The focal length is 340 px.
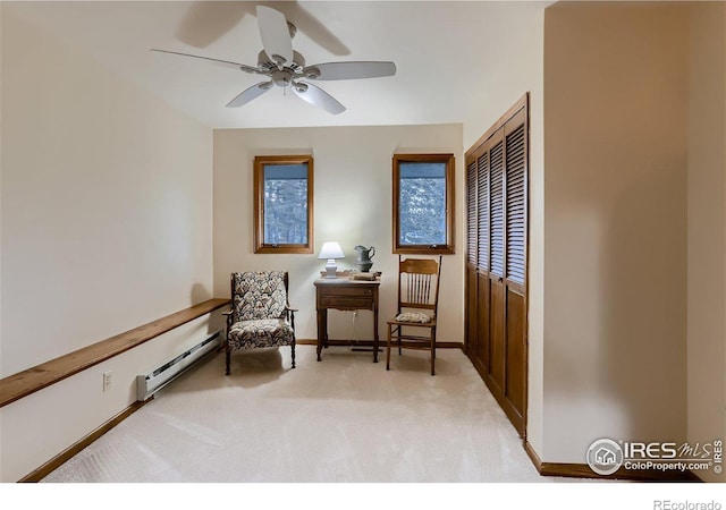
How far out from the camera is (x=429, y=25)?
205 cm

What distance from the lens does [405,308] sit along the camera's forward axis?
3.99 metres

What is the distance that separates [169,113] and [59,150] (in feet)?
4.41

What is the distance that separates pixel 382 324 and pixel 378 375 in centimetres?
96

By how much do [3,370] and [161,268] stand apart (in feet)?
4.77

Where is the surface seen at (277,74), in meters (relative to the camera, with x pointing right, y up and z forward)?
(-0.53, 1.13, 2.14)

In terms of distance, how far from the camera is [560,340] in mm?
1869

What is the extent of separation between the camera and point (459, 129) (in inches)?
155

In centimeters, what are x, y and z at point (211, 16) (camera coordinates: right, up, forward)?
(-87, 138, 198)

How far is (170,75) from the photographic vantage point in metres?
2.68

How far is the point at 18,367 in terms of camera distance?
190 centimetres

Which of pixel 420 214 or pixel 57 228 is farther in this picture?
pixel 420 214

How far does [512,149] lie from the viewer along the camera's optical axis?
2.36m

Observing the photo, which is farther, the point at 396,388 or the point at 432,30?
the point at 396,388

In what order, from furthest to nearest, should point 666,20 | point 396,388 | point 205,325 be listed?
point 205,325 > point 396,388 > point 666,20

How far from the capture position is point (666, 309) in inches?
72.1

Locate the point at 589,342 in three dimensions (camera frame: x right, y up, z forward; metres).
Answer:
(1.23, -0.48, 1.86)

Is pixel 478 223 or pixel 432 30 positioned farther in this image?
pixel 478 223

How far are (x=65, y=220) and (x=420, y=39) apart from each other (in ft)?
8.33

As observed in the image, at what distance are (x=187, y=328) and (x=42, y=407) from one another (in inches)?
58.2

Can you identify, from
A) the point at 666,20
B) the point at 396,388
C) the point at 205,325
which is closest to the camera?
the point at 666,20

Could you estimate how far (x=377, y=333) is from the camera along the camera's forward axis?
3.51 meters

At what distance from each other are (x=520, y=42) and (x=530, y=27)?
0.16 m
